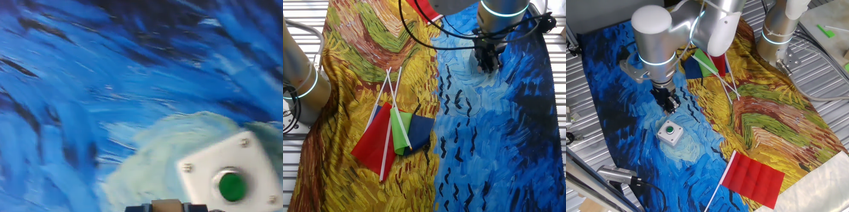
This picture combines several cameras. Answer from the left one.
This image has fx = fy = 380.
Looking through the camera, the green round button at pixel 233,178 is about 298 mm away.
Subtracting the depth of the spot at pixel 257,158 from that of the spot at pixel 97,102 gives 90 mm.
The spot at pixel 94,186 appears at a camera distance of 399 mm.
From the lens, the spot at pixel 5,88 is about 413 mm away.
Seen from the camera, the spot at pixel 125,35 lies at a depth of 393 mm.
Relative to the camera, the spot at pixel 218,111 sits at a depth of 378 mm.
